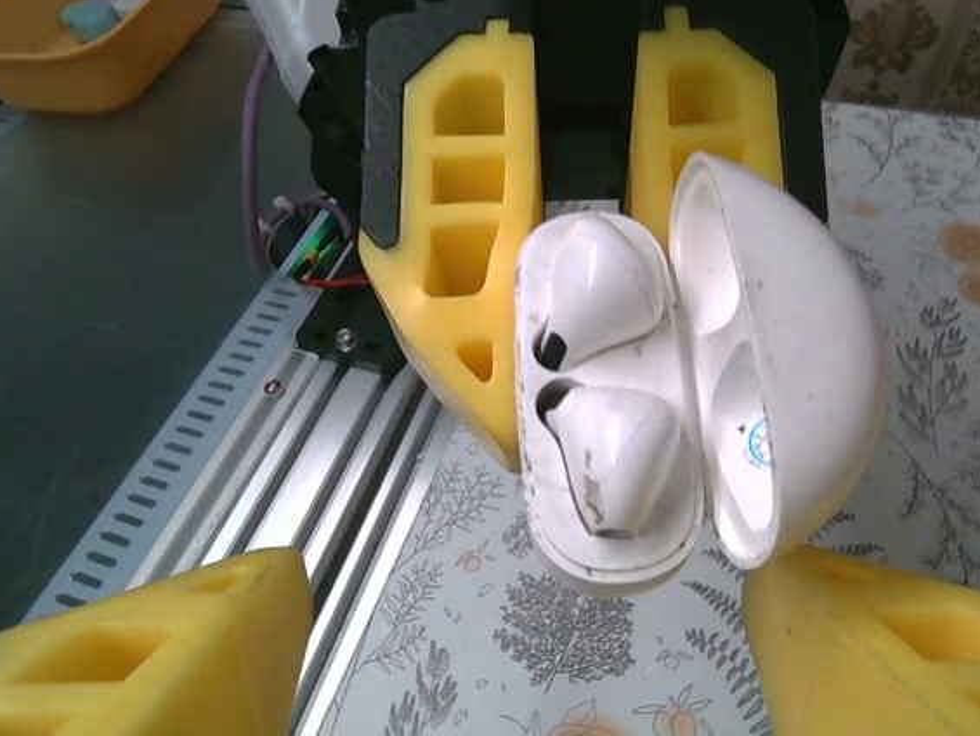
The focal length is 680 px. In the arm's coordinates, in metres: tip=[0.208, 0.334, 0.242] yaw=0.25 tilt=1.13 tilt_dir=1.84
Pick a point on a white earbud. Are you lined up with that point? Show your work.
White earbud: pixel (607, 285)
Spot straight below the gripper: (527, 577)
Offset right in the image ≈ 0.011 m
Offset up in the image ≈ 0.021 m
Image right, in the arm's axes = (cos(yaw), sin(yaw)) = (cos(0.25), sin(0.25)) = (0.969, 0.247)
Image up, in the arm's axes = (-sin(yaw), cos(yaw)) = (-0.247, 0.969)
Move = offset right · image right + offset up · image up = 0.011 · (0.969, 0.247) + 0.021 · (-0.247, 0.969) = (0.005, 0.023) m
Target = tip + move = (0.208, 0.334) + (0.005, 0.023) = (0.213, 0.357) m
Distance to move = √(0.005² + 0.023²) = 0.024 m
Lined up (within 0.02 m)? 0.024 ≥ 0.02, so no
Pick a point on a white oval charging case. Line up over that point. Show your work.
White oval charging case: pixel (762, 353)
Spot straight below the gripper: (527, 577)
Offset right in the image ≈ 0.023 m
Offset up in the image ≈ 0.005 m
Image right, in the arm's axes = (cos(yaw), sin(yaw)) = (cos(0.25), sin(0.25)) = (0.969, 0.247)
Image up, in the arm's axes = (-sin(yaw), cos(yaw)) = (-0.247, 0.969)
Move = offset right · image right + offset up · image up = 0.023 · (0.969, 0.247) + 0.005 · (-0.247, 0.969) = (0.021, 0.011) m
Target = tip + move = (0.208, 0.334) + (0.021, 0.011) = (0.229, 0.345) m
Distance to move = √(0.021² + 0.011²) = 0.024 m
Lined up already (within 0.02 m)? 0.024 ≥ 0.02, so no
